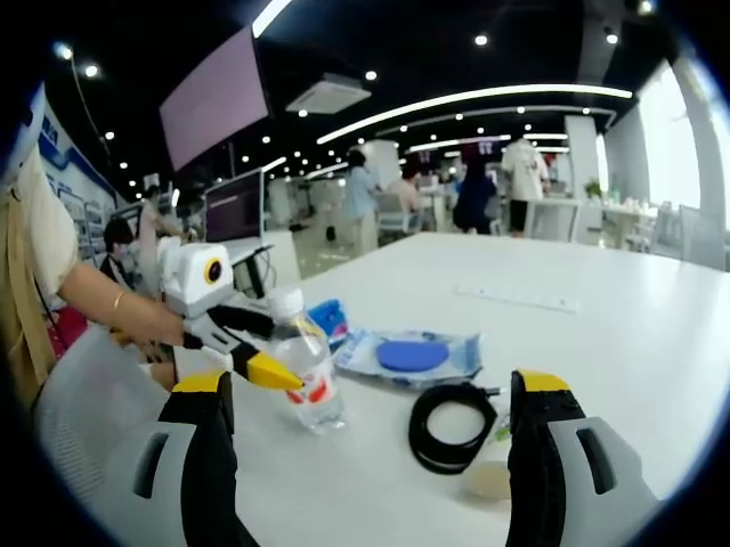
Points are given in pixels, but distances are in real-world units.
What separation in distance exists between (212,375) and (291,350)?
0.108 meters

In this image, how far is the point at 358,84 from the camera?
261.9 cm

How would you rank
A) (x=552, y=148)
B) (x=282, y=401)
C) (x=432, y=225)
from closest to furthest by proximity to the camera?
(x=282, y=401) < (x=432, y=225) < (x=552, y=148)

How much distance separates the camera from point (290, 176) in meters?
5.316

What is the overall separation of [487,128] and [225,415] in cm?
649.2

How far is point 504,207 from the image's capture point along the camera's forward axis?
2.280 m

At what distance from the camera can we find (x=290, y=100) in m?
2.607

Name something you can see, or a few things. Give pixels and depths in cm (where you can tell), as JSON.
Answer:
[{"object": "pouch", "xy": [411, 354], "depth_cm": 33.4}, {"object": "black cable coil", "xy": [451, 424]}, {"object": "bottle", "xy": [303, 366], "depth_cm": 19.2}]

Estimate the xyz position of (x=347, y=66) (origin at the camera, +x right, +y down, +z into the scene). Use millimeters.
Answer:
(-295, -2627, 2323)

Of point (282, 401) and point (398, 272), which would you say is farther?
point (398, 272)

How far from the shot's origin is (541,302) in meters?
0.416

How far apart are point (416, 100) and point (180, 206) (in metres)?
4.938

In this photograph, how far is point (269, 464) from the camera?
18.2 centimetres

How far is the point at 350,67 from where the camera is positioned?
2364 millimetres

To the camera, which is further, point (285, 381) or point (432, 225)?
point (432, 225)

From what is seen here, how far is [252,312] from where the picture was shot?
241 mm

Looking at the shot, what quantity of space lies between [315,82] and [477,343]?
3218 millimetres

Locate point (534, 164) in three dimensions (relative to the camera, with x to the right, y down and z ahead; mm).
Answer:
(1679, -1066, 1893)
